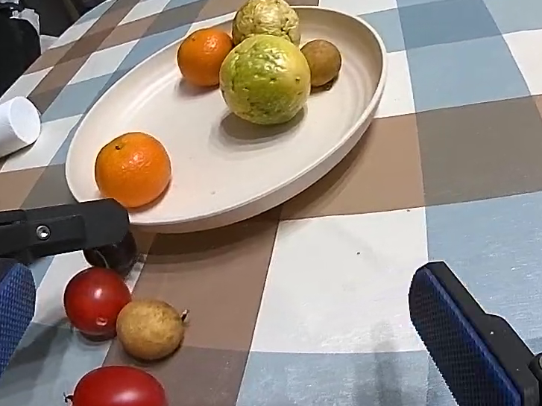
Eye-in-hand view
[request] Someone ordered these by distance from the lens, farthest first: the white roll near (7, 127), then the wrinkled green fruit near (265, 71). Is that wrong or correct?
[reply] correct
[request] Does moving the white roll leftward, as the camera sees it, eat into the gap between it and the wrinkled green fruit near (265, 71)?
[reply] no
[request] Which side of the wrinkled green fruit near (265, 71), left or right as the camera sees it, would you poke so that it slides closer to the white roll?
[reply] right
